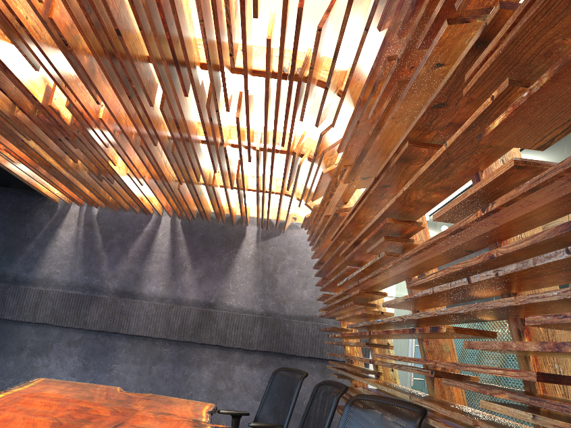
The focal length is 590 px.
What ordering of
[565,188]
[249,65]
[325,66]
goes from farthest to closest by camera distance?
[325,66] > [249,65] > [565,188]

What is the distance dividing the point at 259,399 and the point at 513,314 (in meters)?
6.52

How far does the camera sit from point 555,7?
52.0 inches

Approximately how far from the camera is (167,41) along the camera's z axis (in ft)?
11.0

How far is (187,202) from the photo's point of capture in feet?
24.5

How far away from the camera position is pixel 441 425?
272 centimetres

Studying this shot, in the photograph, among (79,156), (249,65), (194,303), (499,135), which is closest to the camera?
(499,135)

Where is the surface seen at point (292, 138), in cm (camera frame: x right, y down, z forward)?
(6, -59, 459)

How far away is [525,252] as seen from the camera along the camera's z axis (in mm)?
1673

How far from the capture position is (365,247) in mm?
3929

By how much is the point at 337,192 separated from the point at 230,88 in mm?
1412

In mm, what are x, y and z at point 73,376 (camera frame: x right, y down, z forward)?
(-2789, 2109, 8124)

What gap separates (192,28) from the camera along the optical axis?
10.9 feet

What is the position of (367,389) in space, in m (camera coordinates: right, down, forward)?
(0.60, 1.28, 4.55)

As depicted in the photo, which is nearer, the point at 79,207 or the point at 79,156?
the point at 79,156

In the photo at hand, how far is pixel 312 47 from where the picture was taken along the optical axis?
4377mm

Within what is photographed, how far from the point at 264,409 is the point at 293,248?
3.35 meters

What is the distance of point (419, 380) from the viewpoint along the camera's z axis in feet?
22.2

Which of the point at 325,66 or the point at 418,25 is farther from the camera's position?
the point at 325,66

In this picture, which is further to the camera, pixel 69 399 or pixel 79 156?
pixel 79 156

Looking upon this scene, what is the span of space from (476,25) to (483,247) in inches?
35.2

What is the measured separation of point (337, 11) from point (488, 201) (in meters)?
2.26

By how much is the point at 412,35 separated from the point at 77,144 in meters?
3.92
